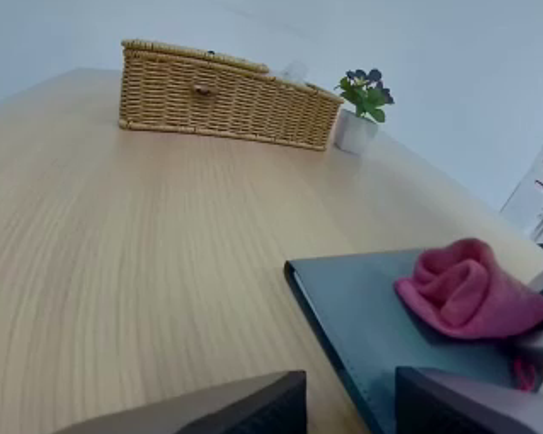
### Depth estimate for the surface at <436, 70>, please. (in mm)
865 millimeters

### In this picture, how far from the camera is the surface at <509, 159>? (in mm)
1230 millimeters

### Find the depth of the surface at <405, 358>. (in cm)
11.4 centimeters

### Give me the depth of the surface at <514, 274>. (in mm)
237 millimeters

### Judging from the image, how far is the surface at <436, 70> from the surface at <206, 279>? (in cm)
121.2 centimeters

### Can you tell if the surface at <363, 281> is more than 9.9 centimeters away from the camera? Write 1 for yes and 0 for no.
1

